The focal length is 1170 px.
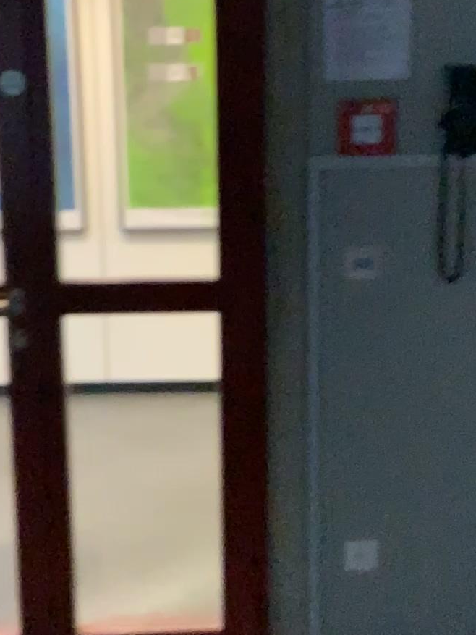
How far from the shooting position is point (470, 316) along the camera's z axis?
9.99 feet

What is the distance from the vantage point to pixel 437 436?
312cm

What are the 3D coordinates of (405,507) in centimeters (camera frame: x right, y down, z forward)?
(45, 51, 316)

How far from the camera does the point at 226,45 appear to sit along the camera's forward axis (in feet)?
9.64

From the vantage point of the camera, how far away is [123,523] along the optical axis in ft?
14.0

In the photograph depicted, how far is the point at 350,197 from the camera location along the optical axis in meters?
2.98

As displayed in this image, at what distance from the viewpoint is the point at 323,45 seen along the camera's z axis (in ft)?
9.50

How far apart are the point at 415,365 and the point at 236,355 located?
474mm

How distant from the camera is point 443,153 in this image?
2.95 metres

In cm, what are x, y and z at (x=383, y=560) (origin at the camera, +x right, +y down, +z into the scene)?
(40, 67, 320)

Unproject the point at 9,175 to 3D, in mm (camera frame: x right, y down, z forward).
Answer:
(-585, -363, 3002)

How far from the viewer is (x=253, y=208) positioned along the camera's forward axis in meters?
3.03

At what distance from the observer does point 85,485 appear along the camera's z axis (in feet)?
15.4
